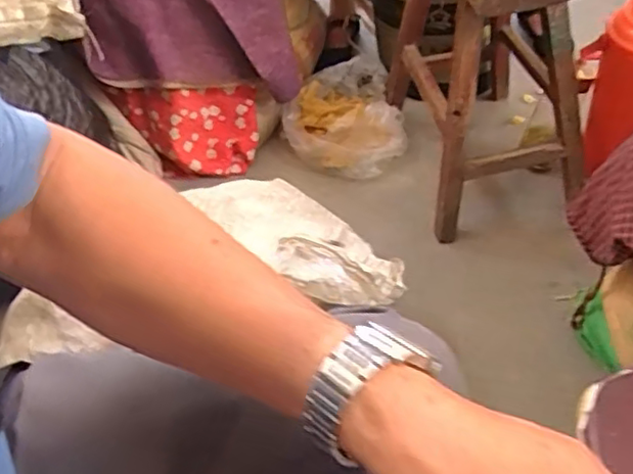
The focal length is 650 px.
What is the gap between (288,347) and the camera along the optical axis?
0.925 feet

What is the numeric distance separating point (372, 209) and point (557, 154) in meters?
0.328

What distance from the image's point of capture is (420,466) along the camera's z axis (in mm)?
257

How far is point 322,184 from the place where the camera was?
3.966 feet

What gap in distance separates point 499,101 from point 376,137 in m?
0.327

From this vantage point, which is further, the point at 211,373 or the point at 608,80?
the point at 608,80

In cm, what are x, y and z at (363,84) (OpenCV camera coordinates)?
(9.9, -32.1, 135.2)

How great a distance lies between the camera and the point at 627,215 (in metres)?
0.669

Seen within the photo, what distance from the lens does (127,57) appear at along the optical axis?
117.1cm

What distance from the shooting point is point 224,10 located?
108.1cm

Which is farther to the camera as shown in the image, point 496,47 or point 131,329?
point 496,47

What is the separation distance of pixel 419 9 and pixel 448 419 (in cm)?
105.1

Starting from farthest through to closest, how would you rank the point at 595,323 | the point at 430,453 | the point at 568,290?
the point at 568,290 > the point at 595,323 > the point at 430,453

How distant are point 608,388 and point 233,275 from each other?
243 millimetres

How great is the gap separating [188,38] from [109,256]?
3.129 feet

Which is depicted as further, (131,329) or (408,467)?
(131,329)

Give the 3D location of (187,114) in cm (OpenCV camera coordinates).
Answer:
(-24.1, -22.9, 121.7)

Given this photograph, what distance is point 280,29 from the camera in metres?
1.124

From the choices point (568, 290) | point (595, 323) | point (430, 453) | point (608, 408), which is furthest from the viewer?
point (568, 290)

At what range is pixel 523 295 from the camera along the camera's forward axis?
100.9 cm

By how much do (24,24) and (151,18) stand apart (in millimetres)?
355

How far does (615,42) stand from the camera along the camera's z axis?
93.8 cm

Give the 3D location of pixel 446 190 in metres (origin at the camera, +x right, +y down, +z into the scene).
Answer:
(0.202, -0.073, 1.008)
